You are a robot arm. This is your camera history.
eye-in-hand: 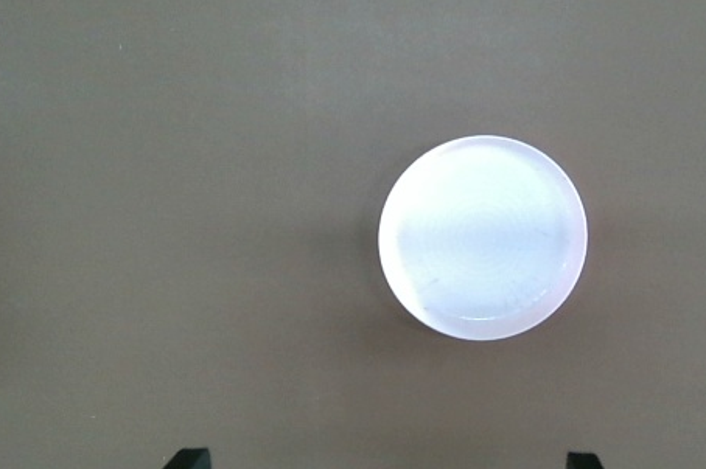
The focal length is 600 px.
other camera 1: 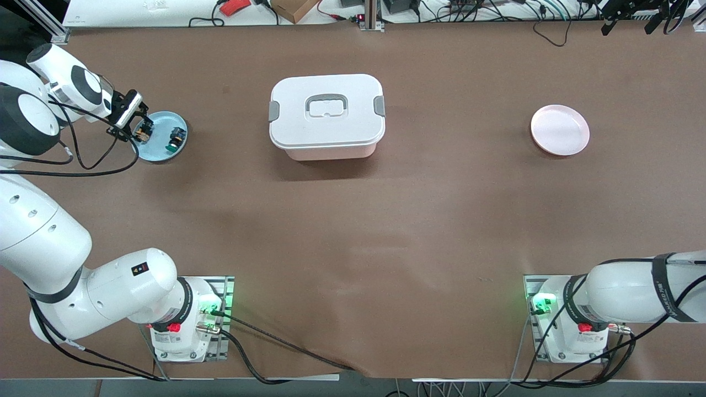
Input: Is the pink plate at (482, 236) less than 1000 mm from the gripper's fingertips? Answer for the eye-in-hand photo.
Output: yep
